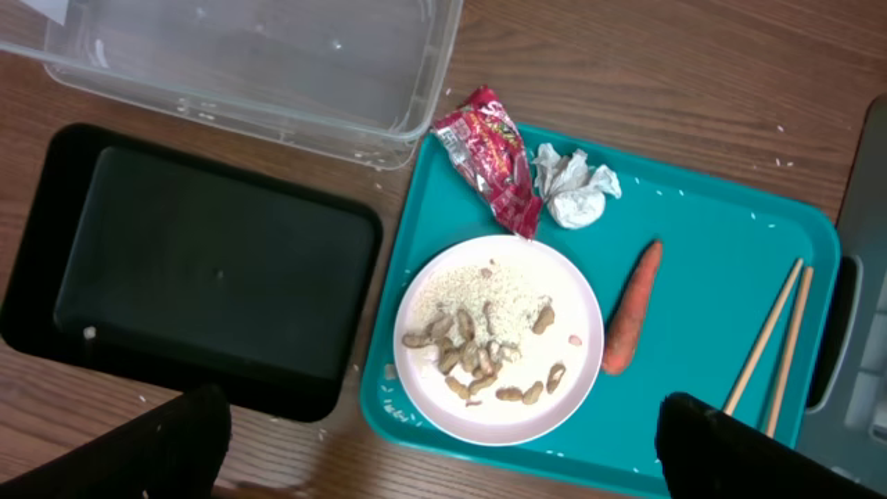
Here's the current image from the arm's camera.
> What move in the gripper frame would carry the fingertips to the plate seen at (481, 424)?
right 3.3 centimetres, down 24.7 centimetres and forward 22.4 centimetres
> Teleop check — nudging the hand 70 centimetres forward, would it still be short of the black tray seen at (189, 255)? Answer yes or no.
no
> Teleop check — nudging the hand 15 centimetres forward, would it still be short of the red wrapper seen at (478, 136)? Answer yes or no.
yes
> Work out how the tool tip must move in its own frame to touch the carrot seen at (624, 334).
right 15.9 centimetres, down 16.9 centimetres and forward 25.4 centimetres
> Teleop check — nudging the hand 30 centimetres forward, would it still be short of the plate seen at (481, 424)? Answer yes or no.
no
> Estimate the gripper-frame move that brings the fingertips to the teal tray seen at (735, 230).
right 28.0 centimetres, down 10.0 centimetres and forward 32.6 centimetres
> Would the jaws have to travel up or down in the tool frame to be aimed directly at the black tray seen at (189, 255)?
down
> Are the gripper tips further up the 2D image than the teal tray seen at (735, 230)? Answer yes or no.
no
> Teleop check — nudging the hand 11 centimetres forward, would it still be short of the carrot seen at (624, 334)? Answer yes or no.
yes
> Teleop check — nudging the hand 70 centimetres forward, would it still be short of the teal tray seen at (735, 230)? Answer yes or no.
no
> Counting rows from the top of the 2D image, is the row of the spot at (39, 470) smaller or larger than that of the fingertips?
larger
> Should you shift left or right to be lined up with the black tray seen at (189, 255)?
left
